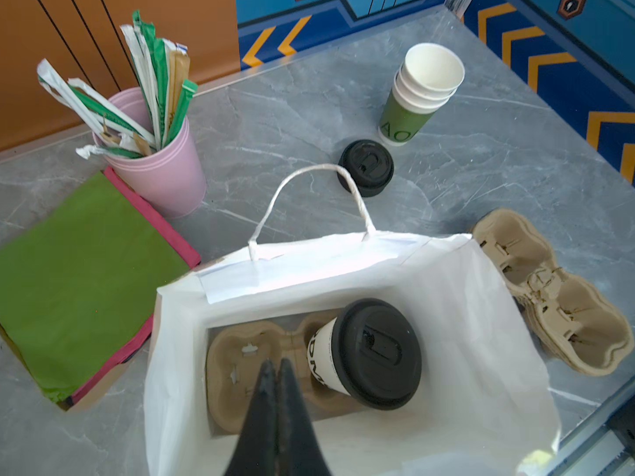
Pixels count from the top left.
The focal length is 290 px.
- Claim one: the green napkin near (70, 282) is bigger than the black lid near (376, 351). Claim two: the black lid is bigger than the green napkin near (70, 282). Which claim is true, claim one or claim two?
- claim one
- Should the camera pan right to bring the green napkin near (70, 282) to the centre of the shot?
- no
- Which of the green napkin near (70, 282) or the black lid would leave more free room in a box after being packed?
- the black lid
